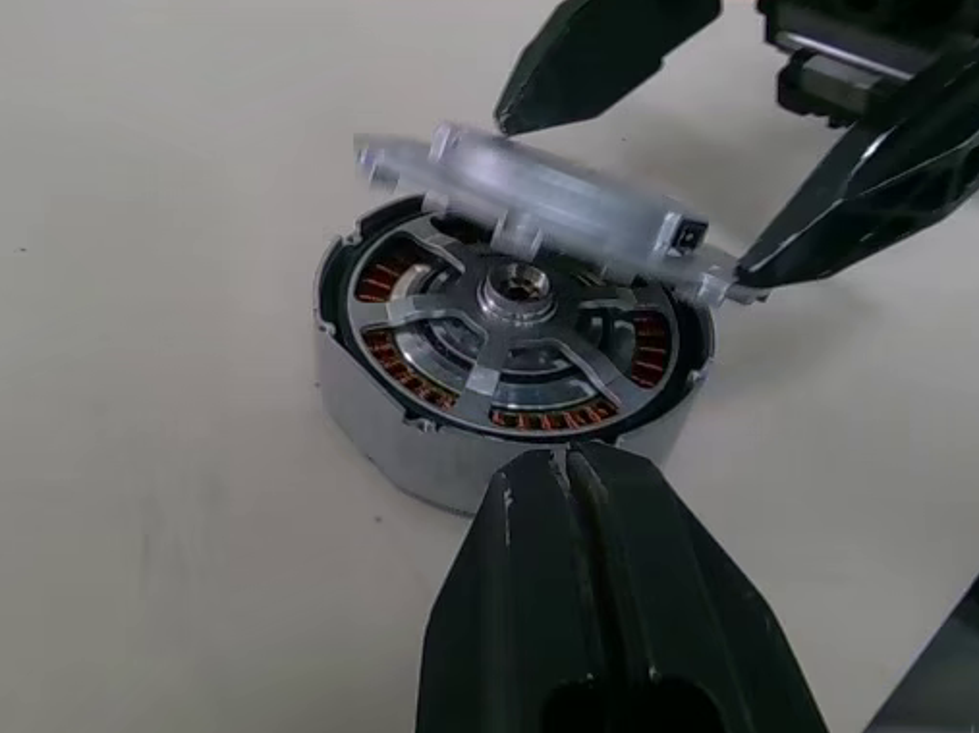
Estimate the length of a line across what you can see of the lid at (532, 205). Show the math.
Actual size: about 7.5 cm
Opposite edges: (356, 143), (733, 276)
Size in the image = sqrt((733 - 356)^2 + (276 - 143)^2) = 400 px
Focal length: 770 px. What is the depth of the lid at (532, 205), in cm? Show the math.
Depth = focal length * actual size / size in the image = 770 * 7.5 / 400 = 14.4 cm
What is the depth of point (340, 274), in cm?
16.5
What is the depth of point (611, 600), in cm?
6.7
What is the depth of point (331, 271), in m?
0.166
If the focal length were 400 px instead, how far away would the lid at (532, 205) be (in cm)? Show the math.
Depth = focal length * actual size / size in the image = 400 * 7.5 / 400 = 7.5 cm
